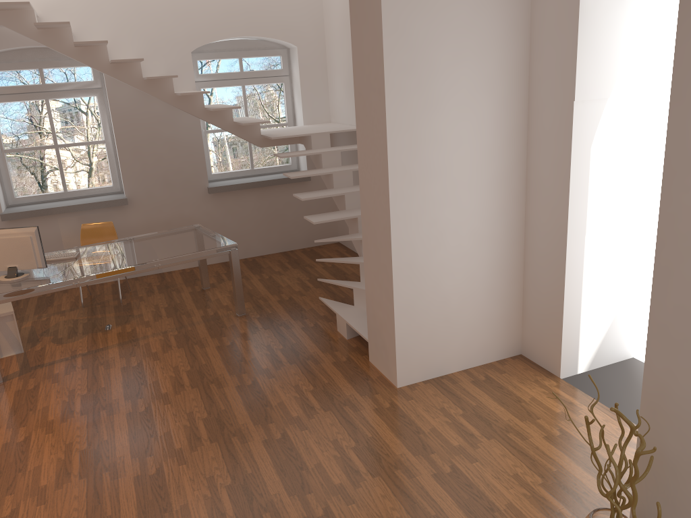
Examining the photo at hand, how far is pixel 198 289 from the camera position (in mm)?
6812

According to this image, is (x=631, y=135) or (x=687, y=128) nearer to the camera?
(x=687, y=128)

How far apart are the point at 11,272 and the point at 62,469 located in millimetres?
2145

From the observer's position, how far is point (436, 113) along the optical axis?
3987 mm

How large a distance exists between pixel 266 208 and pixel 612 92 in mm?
4801

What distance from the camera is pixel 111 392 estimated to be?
4.64m

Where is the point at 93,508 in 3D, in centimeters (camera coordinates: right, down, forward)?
(-143, 141, 338)

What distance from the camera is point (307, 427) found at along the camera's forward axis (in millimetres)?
4015

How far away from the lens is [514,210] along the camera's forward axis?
4438 millimetres

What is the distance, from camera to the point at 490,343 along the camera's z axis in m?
4.68

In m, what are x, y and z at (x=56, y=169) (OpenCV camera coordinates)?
(-4.18, -1.29, 8.65)

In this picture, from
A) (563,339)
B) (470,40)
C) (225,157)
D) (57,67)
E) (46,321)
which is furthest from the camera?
(225,157)

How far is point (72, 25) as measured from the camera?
21.2 ft

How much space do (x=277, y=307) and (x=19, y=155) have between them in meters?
4.92

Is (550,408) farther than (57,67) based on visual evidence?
No

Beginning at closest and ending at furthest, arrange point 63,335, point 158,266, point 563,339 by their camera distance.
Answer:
point 563,339, point 158,266, point 63,335

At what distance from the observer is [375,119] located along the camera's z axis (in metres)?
4.00

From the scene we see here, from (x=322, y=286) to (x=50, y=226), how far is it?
3.22 m

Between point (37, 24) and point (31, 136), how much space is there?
3467 millimetres

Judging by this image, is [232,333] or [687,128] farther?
[232,333]

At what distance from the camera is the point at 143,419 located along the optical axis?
4.25 m

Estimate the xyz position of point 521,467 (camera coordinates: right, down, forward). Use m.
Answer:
(1.02, 1.22, 3.49)

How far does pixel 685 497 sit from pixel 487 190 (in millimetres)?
2539
